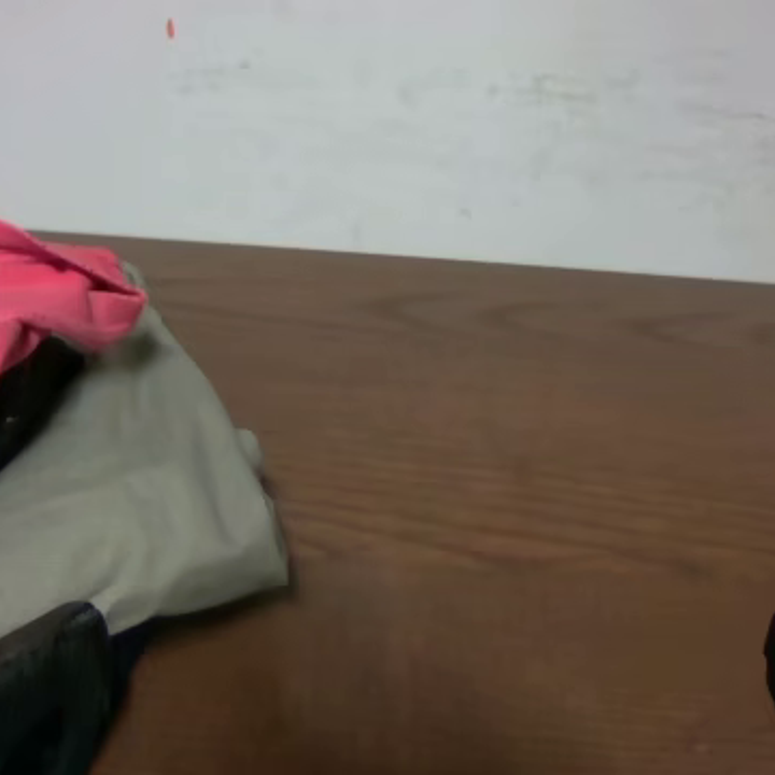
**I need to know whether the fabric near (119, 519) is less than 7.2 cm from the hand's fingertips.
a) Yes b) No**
b)

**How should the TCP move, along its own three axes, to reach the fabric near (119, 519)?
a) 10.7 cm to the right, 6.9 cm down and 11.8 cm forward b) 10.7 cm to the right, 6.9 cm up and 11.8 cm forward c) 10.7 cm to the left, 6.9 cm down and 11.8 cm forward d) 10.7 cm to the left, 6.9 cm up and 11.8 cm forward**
c)

